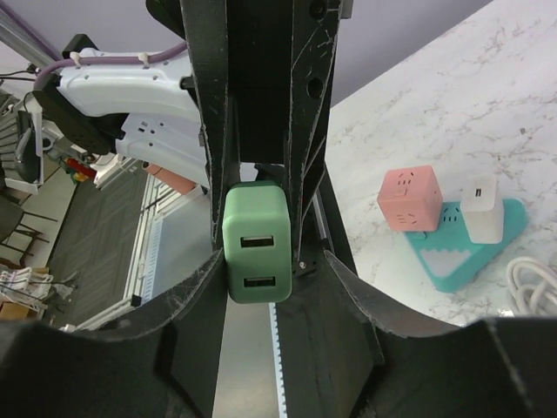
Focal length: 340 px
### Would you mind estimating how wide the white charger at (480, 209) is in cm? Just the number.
4.3

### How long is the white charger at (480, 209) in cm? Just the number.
7.0

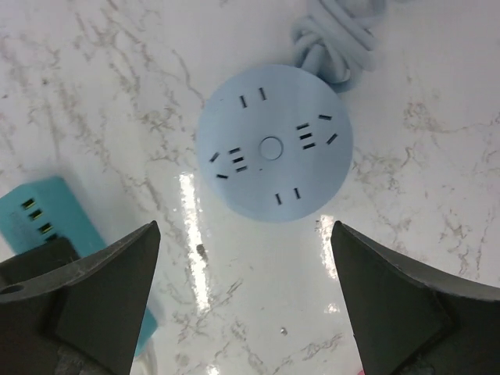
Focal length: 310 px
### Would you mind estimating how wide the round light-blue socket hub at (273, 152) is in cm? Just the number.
9.9

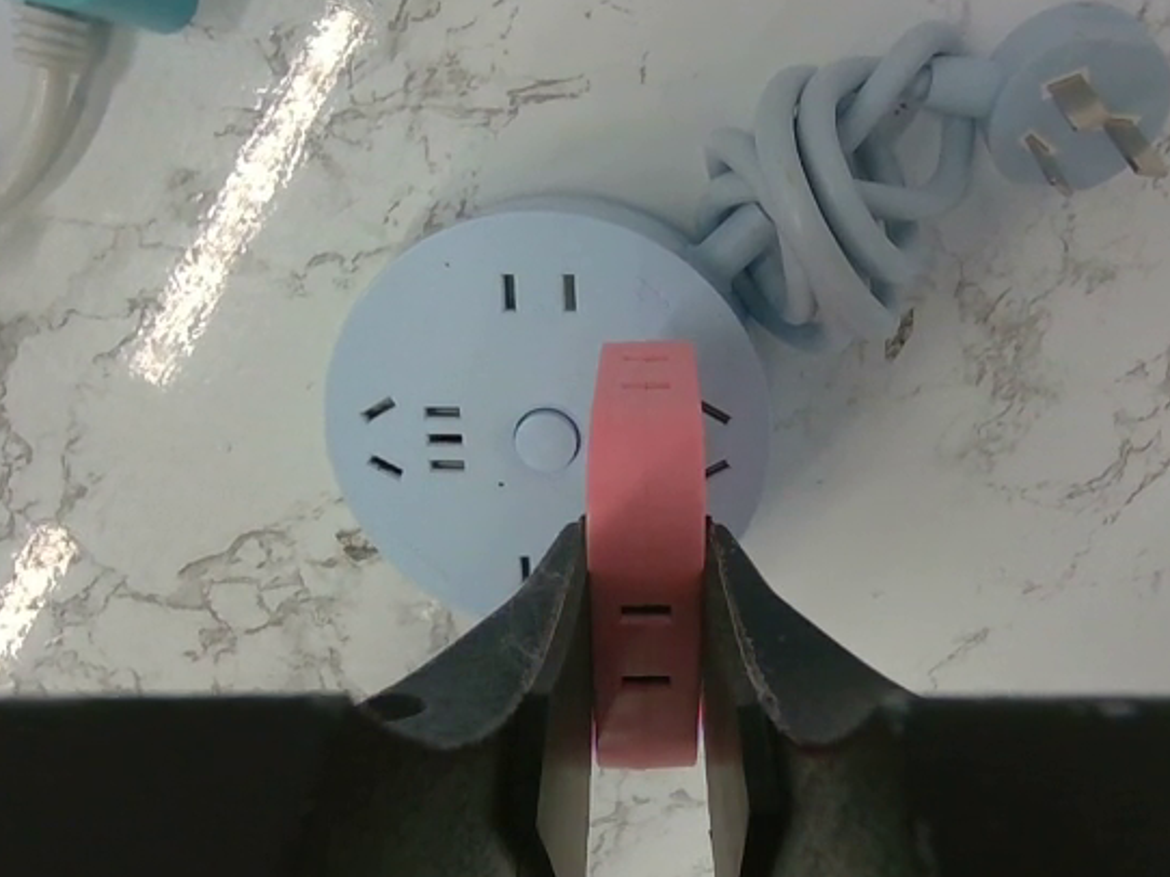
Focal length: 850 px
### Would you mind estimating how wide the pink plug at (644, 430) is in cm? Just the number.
1.7

